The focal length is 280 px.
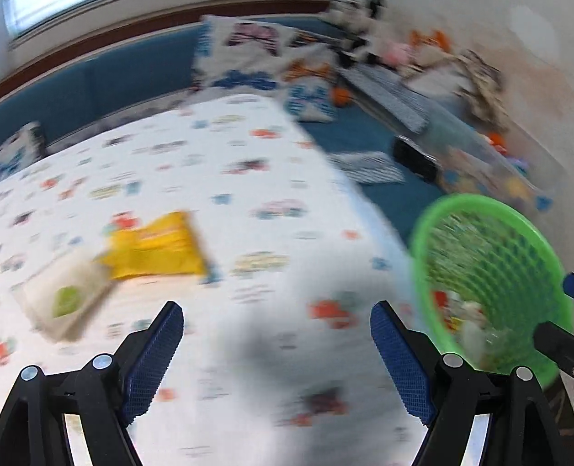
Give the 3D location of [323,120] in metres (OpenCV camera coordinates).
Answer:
(0.142, -0.425, 1.005)

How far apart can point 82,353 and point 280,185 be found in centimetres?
28.6

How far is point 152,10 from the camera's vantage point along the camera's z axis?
1160mm

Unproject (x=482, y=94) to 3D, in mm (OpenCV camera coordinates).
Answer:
(624, -432, 651)

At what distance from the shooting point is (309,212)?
30.7 centimetres

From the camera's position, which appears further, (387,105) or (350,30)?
(350,30)

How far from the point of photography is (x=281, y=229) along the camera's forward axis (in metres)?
0.29

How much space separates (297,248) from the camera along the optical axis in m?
0.28

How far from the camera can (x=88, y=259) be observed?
0.676 feet

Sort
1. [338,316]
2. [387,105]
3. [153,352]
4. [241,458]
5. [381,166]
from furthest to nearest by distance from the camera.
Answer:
[387,105], [381,166], [338,316], [241,458], [153,352]

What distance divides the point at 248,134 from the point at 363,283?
0.917ft

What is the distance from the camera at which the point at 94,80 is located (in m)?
0.84

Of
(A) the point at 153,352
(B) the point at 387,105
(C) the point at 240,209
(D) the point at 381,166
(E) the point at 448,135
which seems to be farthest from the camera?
(B) the point at 387,105

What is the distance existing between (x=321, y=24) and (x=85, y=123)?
3.780ft

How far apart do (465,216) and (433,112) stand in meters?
0.52

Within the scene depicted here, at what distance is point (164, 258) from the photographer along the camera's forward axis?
0.23 meters

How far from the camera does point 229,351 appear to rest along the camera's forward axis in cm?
21.1

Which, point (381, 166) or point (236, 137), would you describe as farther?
point (381, 166)

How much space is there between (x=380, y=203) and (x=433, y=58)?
2.032ft

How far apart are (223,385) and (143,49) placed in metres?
1.21

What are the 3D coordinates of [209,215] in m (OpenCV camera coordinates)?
(-0.085, -0.019, 0.302)

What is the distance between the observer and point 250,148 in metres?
0.38

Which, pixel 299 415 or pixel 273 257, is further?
pixel 273 257
